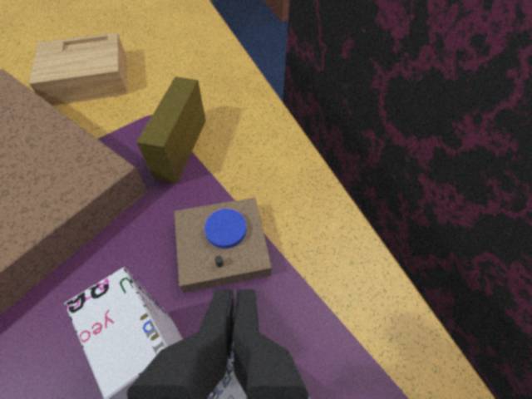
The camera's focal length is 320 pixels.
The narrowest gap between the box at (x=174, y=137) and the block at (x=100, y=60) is 8 cm.
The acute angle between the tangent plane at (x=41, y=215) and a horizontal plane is 0°.
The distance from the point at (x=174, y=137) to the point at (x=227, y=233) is 9 cm.
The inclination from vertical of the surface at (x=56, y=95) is 0°.
